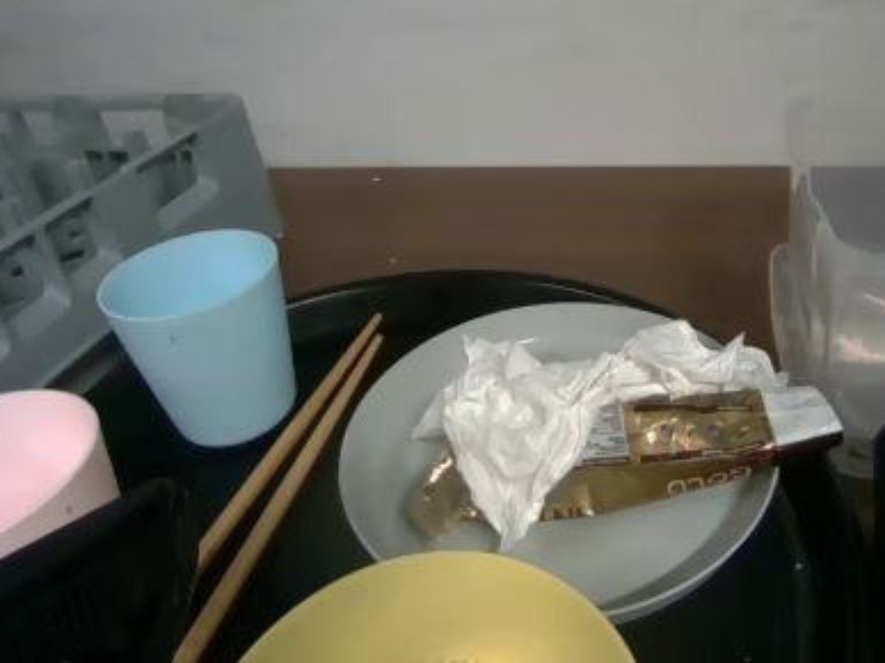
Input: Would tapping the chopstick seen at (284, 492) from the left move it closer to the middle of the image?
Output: Yes
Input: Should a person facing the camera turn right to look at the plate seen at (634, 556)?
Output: No
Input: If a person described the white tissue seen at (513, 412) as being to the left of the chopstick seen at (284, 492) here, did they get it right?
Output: No
